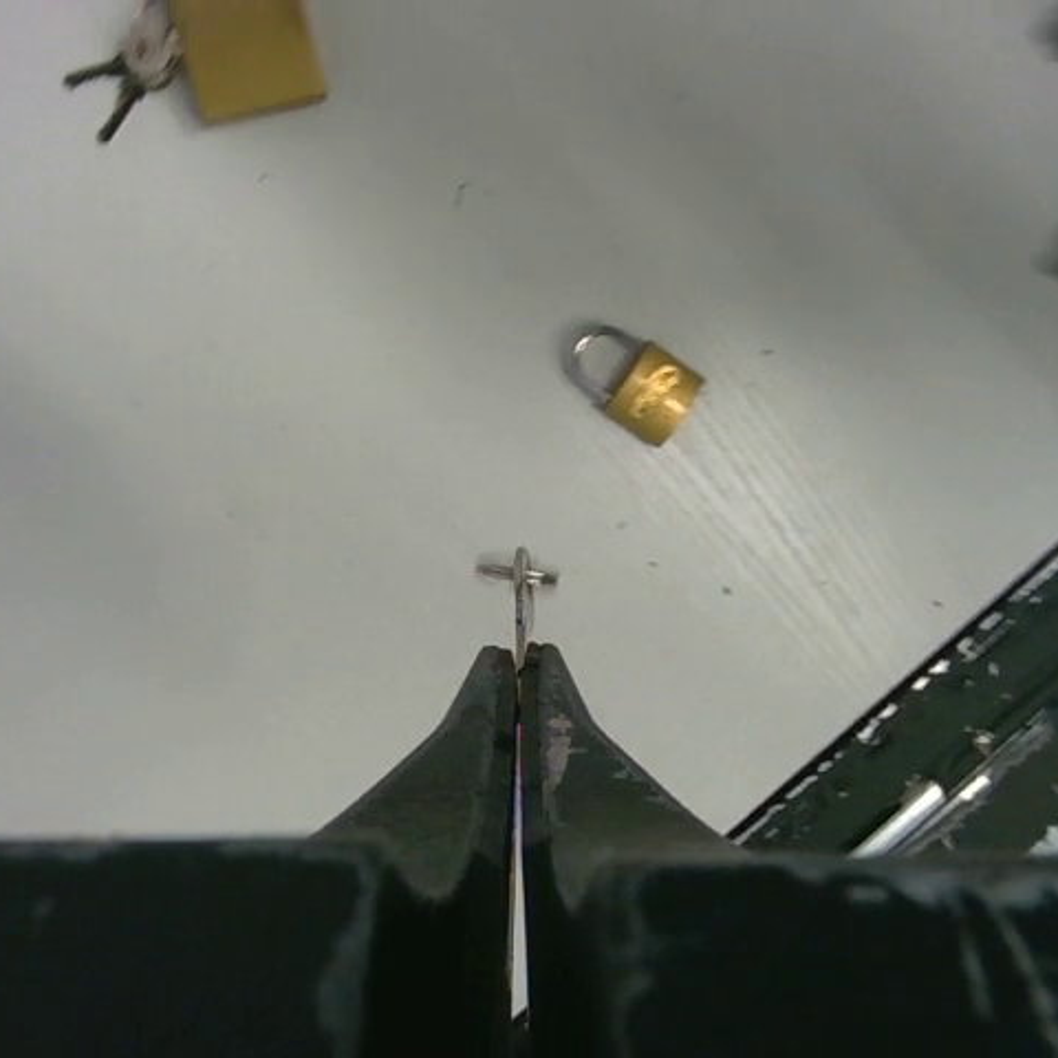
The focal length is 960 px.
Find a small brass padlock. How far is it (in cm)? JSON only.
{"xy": [651, 402], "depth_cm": 41.1}
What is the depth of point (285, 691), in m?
0.42
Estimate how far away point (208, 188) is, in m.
0.39
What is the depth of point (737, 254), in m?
0.42
